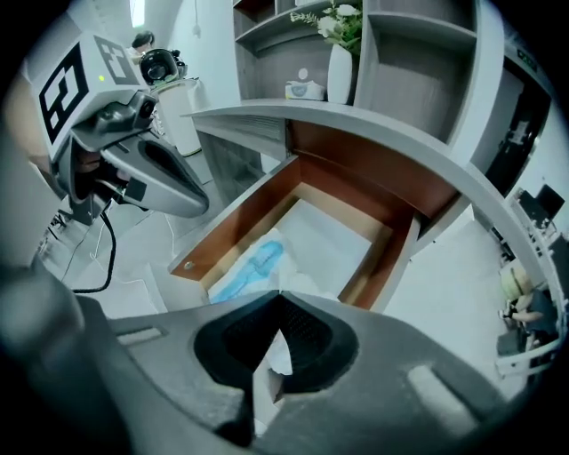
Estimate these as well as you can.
Question: At what distance from the camera does the drawer floor seen at <329, 235> appear, in centimeters?
Answer: 13.4

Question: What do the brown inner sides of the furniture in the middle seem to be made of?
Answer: Wood or wood-like board

Question: So how far away from us is pixel <331, 263> in this picture, in centimeters?
Answer: 11.9

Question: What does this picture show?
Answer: A wide-angle view from a gripper facing an open drawer with white and blue items inside, below a shelf unit holding a white vase of flowers, with another gripper device at the left.

Question: How far off is pixel <300, 243> from the drawer floor seen at <329, 235>, in centimeters?
Answer: 3.2

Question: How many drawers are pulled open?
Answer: One

